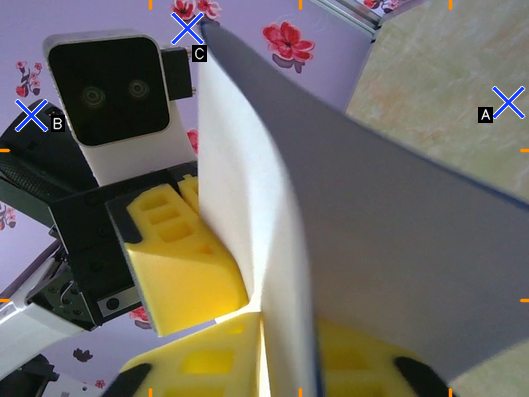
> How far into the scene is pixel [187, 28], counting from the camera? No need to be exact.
around 25 in
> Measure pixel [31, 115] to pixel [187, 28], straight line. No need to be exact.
around 21 in
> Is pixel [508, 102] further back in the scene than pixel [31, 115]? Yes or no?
yes
